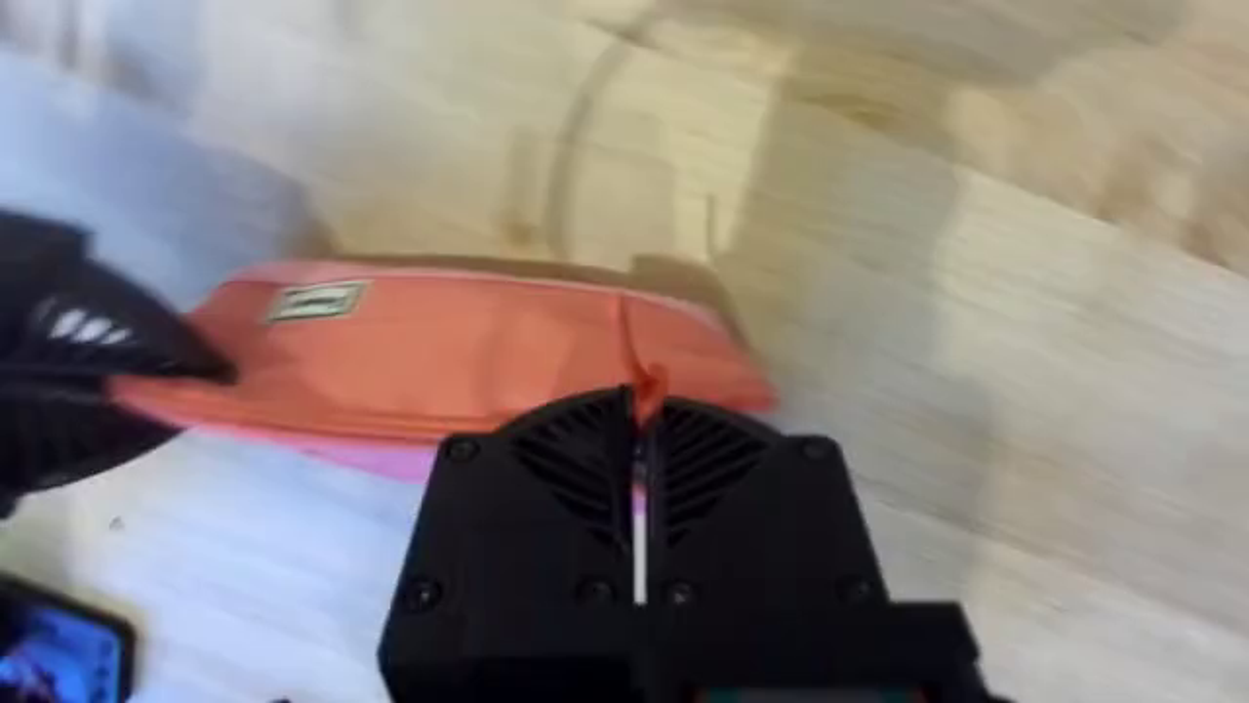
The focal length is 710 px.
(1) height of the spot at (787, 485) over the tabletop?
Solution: Approximately 17.5 centimetres
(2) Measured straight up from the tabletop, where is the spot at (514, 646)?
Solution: Approximately 21.3 centimetres
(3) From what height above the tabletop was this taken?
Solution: Approximately 27.9 centimetres
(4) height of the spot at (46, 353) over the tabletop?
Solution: Approximately 9.9 centimetres
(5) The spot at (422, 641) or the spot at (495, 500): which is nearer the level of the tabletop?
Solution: The spot at (495, 500)
